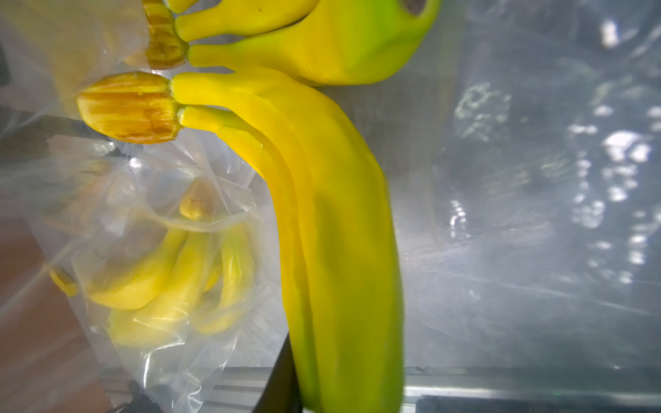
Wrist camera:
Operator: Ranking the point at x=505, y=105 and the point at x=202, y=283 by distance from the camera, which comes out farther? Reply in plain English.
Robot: Measured from the camera, the farther of the point at x=505, y=105 and the point at x=202, y=283 is the point at x=202, y=283.
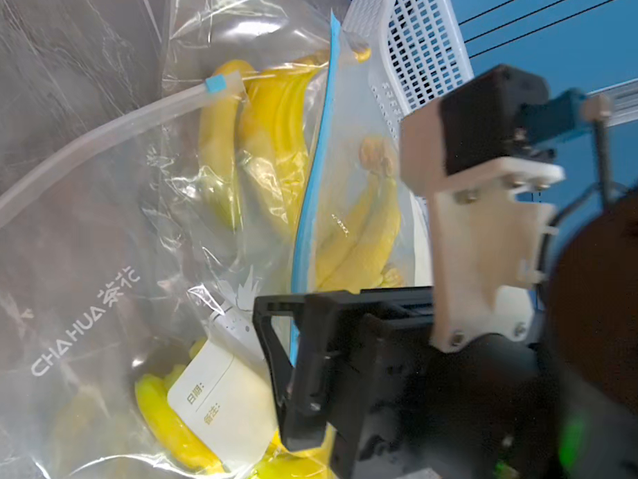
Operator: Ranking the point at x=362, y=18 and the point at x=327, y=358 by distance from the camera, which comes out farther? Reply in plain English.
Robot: Measured from the camera, the farther of the point at x=362, y=18 and the point at x=327, y=358 is the point at x=362, y=18.
